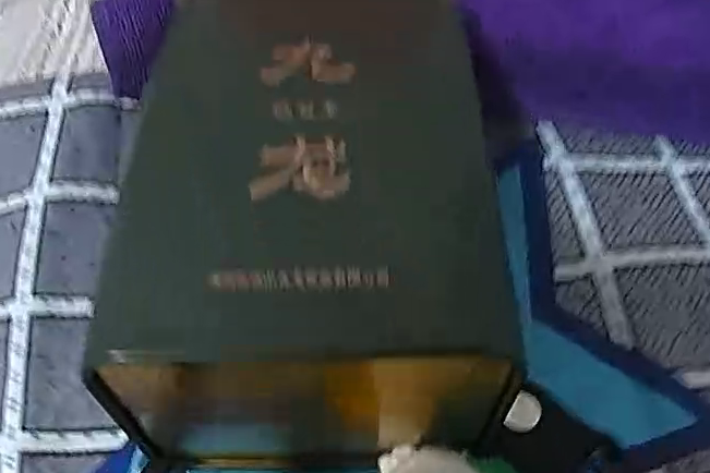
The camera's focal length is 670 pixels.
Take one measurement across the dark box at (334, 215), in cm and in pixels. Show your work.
True size ≈ 7.3 cm
Endpoints: (117, 215), (498, 215)
Size in the image = 498 - 117 = 381 px
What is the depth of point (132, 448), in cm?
15.5
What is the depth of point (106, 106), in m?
0.205
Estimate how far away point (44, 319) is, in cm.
17.0
